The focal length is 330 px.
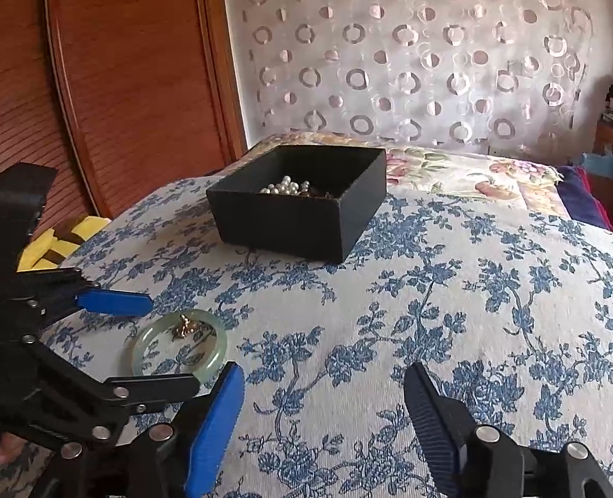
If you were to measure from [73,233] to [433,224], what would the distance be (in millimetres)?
714

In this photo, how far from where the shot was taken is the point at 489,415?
0.132 metres

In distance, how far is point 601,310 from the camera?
168 millimetres

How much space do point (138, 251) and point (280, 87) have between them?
83.86 inches

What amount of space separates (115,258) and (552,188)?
1.322 metres

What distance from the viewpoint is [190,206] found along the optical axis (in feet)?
1.315

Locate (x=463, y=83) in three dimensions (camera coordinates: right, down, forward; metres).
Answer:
(0.930, -1.052, 1.638)

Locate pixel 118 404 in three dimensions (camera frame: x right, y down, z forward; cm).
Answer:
(-8.5, 6.6, 11.5)

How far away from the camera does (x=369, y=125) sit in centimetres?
204.9

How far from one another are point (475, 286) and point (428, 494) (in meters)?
0.152

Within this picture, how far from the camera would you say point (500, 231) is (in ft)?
0.875

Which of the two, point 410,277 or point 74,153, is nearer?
point 410,277

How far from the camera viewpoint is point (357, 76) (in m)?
1.887

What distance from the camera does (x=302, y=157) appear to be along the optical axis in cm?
35.4

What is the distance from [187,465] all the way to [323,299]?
0.557 feet

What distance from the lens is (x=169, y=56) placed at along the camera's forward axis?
1.008 m

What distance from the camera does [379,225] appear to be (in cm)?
29.7

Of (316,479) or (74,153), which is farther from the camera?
(74,153)

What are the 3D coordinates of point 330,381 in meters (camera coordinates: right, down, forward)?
(0.013, 0.073, 0.169)

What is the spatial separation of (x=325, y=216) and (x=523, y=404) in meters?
0.180

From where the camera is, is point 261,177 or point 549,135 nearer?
point 261,177

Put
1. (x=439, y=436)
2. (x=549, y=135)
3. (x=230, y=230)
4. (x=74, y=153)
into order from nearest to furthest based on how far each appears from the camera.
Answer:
1. (x=439, y=436)
2. (x=230, y=230)
3. (x=74, y=153)
4. (x=549, y=135)

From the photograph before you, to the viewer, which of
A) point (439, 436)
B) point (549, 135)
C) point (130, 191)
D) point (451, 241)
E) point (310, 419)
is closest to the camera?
point (439, 436)
